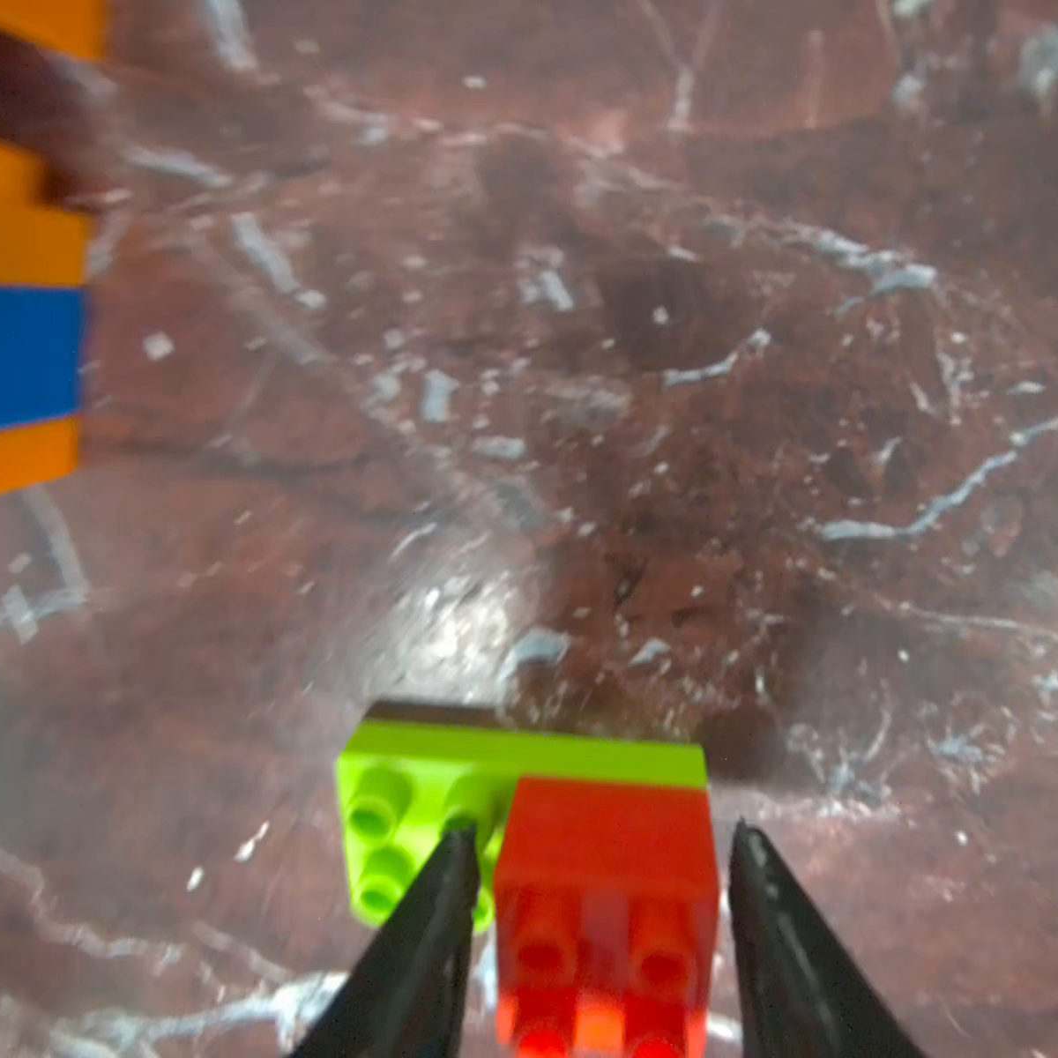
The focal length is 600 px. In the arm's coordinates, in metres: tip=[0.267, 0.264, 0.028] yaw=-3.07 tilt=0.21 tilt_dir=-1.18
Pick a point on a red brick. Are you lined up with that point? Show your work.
Red brick: pixel (606, 880)
Going straight down, the gripper lands at: (602, 858)
Gap right in the image ~ 0.001 m
Gap up in the image ~ 0.008 m (measured in the arm's xy plane; from this camera angle, the point appears below the landing spot)
Image right, in the arm's axes = (cos(yaw), sin(yaw)) = (cos(-3.07), sin(-3.07)) = (-0.997, -0.072)
Image up, in the arm's axes = (-sin(yaw), cos(yaw)) = (0.072, -0.997)
Move = gap right * image right + gap up * image up = 0.001 * (-0.997, -0.072) + 0.008 * (0.072, -0.997) = (0.000, -0.008) m
Target = tip + move = (0.267, 0.264) + (0.000, -0.008) = (0.267, 0.256) m
Length of the move = sqrt(0.000**2 + (-0.008)**2) = 0.008 m
Lined up (within 0.02 m)? 0.008 < 0.02, so yes
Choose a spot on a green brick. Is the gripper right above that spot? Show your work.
Green brick: pixel (398, 805)
Going straight down, the gripper lands at: (602, 858)
Gap right in the image ~ -0.036 m
Gap up in the image ~ 0.004 m
Image right, in the arm's axes = (cos(yaw), sin(yaw)) = (cos(-3.07), sin(-3.07)) = (-0.997, -0.072)
Image up, in the arm's axes = (-sin(yaw), cos(yaw)) = (0.072, -0.997)
Move = gap right * image right + gap up * image up = -0.036 * (-0.997, -0.072) + 0.004 * (0.072, -0.997) = (0.036, -0.001) m
Target = tip + move = (0.267, 0.264) + (0.036, -0.001) = (0.303, 0.263) m
Length of the move = sqrt(0.036**2 + (-0.001)**2) = 0.036 m
Lined up (within 0.02 m)? 0.036 >= 0.02, so no
